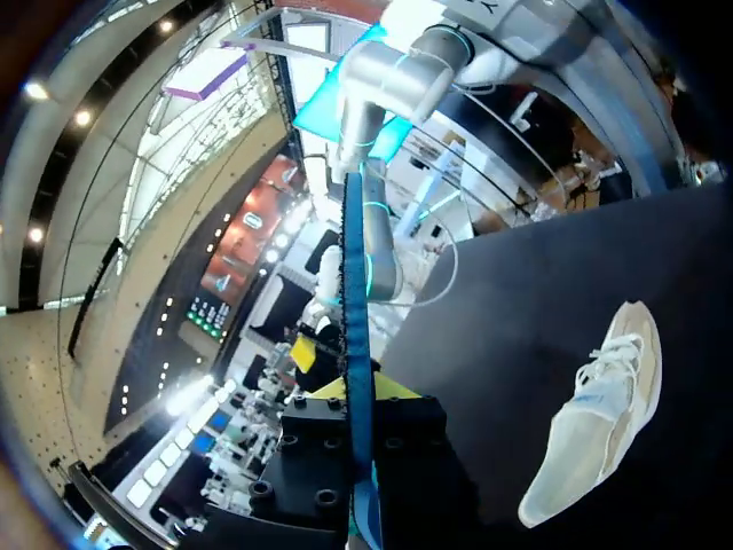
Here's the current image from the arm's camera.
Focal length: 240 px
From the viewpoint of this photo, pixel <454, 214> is 3.4 m away.
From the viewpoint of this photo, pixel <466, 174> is 1.9 m away.
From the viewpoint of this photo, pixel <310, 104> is 1.1 m away.
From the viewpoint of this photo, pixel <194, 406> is 5.0 m away.
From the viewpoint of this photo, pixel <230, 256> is 6.0 m away.
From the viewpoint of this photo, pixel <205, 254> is 5.6 m away.
